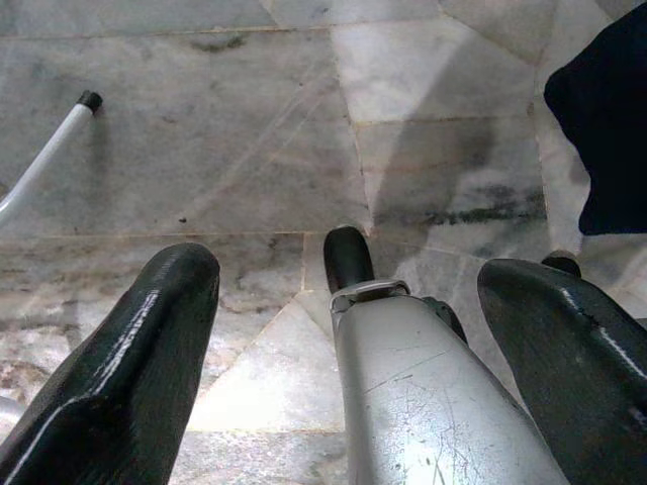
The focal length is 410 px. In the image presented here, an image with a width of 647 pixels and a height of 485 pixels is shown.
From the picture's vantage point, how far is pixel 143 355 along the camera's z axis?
6.1 cm

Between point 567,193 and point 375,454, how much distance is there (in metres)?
0.634

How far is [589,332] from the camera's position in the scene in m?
0.067

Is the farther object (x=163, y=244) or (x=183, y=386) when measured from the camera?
(x=163, y=244)

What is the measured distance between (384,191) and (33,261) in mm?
564

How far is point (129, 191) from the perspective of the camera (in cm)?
63.2

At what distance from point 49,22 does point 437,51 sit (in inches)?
24.11

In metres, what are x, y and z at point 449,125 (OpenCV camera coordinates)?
(0.190, -0.183, 0.627)

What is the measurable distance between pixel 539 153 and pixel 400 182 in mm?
222

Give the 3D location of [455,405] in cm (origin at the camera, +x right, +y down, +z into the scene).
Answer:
(4.3, 5.5, 13.5)

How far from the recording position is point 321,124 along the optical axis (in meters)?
0.629

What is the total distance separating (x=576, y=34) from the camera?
24.74 inches

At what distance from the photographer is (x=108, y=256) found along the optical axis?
633 millimetres

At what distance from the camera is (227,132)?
630mm

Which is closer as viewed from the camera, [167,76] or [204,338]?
[204,338]

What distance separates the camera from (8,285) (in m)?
0.636

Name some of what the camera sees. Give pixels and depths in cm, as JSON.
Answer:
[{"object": "marble floor", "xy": [202, 142], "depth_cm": 63.1}]

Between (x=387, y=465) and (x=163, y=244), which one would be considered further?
(x=163, y=244)
